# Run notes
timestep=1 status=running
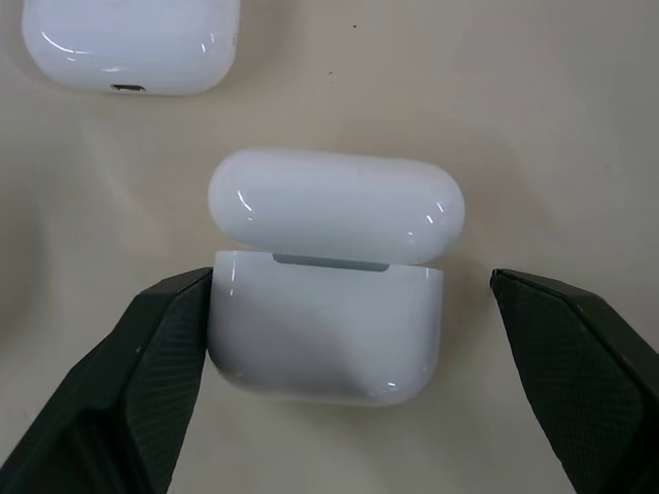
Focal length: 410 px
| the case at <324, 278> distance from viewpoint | 3 inches |
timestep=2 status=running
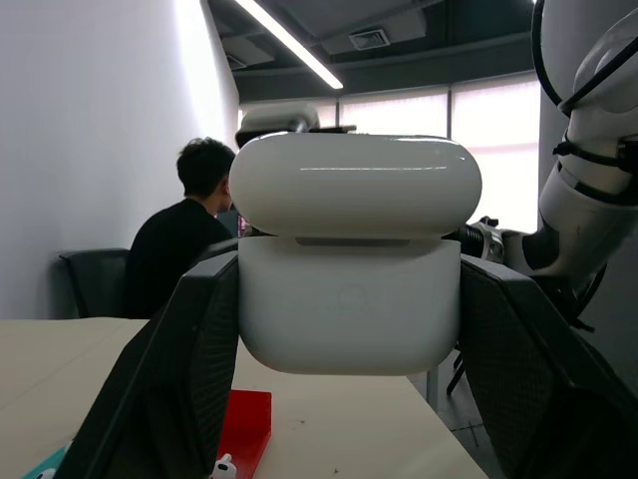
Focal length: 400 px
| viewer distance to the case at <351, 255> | 3 inches |
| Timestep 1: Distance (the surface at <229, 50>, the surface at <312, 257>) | 2 inches |
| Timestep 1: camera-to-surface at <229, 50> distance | 4 inches |
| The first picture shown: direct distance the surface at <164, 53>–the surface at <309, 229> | 2 inches |
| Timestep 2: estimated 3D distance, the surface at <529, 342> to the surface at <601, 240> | 11 inches |
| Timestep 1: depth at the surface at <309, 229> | 3 inches |
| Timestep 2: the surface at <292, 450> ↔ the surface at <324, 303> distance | 11 inches |
